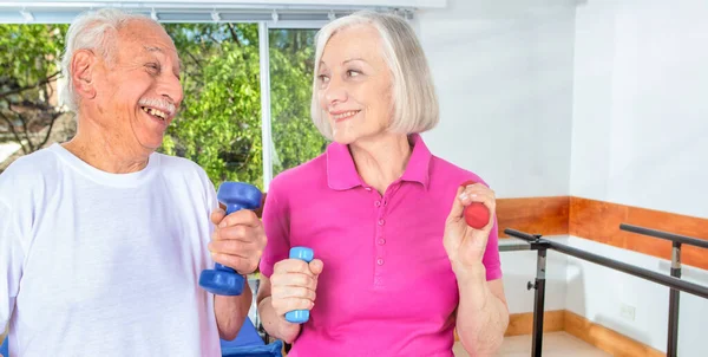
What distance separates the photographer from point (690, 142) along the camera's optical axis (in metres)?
3.38

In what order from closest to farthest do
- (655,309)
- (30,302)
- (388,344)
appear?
(30,302) < (388,344) < (655,309)

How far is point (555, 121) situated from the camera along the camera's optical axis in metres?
4.28

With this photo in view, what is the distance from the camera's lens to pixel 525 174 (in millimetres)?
4246

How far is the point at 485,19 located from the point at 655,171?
1.42 meters

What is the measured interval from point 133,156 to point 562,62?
3709 millimetres

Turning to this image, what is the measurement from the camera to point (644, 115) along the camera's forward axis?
12.2 feet

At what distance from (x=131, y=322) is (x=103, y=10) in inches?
22.5

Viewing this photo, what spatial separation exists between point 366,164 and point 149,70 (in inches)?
20.0

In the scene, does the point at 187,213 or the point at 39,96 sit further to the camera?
the point at 39,96

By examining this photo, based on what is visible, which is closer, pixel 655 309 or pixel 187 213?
pixel 187 213

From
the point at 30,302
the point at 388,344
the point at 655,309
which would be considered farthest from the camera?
the point at 655,309

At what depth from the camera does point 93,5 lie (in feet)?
10.8

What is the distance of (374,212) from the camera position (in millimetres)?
1306

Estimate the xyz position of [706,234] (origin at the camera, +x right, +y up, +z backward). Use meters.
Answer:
(1.89, -0.30, -3.28)

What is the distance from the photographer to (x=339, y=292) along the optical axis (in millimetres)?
1280

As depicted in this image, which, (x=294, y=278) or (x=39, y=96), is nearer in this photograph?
(x=294, y=278)

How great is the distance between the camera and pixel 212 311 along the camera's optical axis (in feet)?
4.05

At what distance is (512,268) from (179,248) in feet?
11.3

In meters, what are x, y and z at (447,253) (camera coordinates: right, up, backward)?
(0.19, -0.15, -1.23)

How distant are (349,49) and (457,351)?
159 cm

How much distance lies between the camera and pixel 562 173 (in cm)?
435

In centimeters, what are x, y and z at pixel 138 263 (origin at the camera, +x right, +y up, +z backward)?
(-39, -15, -111)
